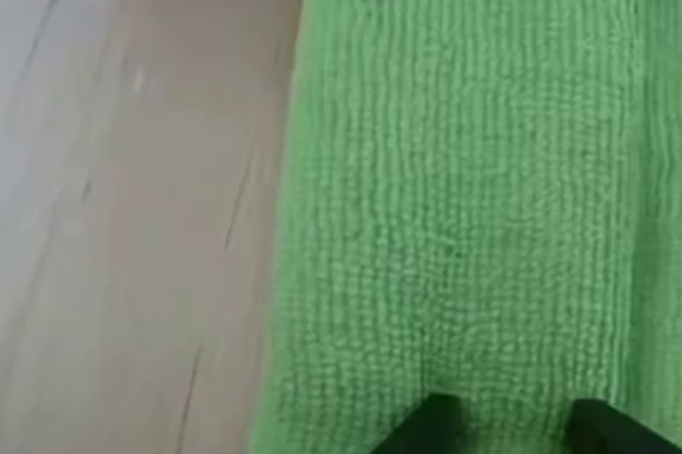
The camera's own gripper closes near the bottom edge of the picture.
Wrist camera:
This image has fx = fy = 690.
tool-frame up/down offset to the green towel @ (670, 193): up 3 centimeters
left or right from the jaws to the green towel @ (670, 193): right
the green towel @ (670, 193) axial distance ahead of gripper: 3 centimeters
